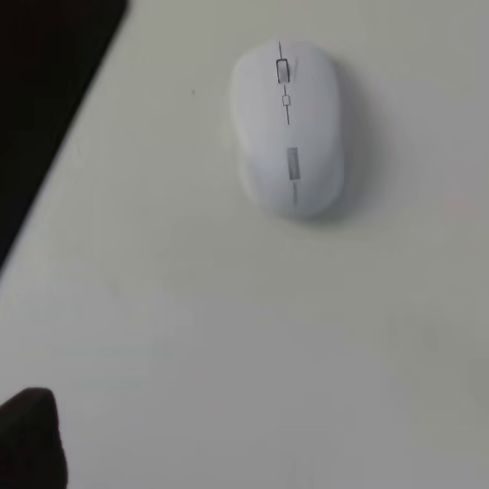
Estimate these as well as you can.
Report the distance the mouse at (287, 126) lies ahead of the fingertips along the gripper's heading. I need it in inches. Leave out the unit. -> 8.9
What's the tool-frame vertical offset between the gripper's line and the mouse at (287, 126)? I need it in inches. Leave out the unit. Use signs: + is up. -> 0.4
